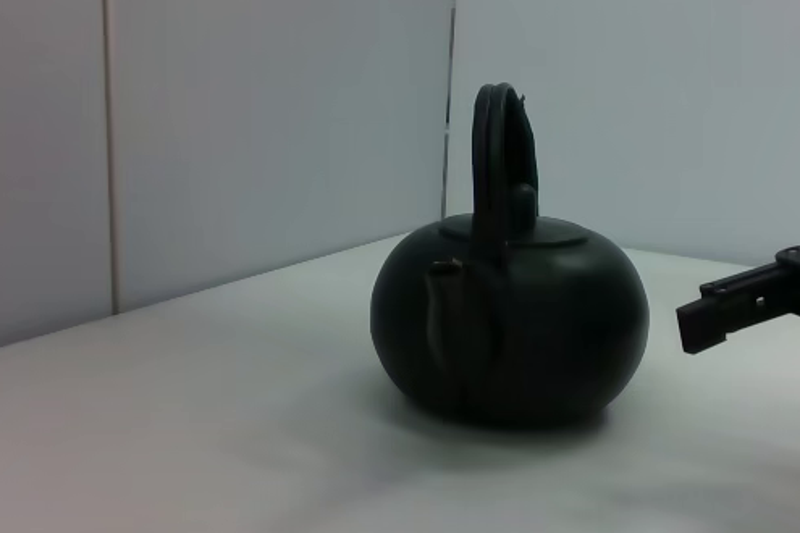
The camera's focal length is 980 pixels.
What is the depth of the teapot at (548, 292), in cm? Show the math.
True span ≈ 11.2 cm
Endpoints: (429, 226), (643, 346)
Span in the image = √((643 - 429)² + (346 - 226)²) = 245 px
Distance from the camera = focal length × true span / span in the image = 980 × 11.2 / 245 = 44.8 cm
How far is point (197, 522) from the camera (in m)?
0.354
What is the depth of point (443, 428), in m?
0.446
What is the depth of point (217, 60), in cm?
63.4
